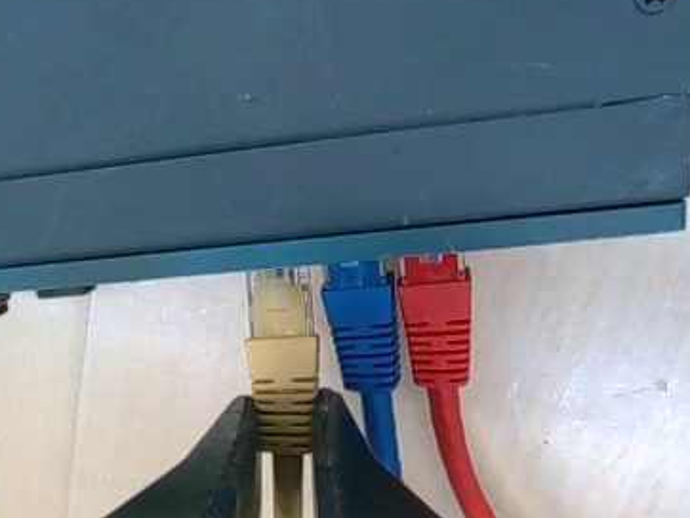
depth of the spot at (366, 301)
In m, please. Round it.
0.14 m
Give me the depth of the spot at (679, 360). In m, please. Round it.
0.17 m
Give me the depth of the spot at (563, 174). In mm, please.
122 mm
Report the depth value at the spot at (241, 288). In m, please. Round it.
0.18 m
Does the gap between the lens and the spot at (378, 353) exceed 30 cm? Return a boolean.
false
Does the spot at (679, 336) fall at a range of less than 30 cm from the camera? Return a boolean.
true
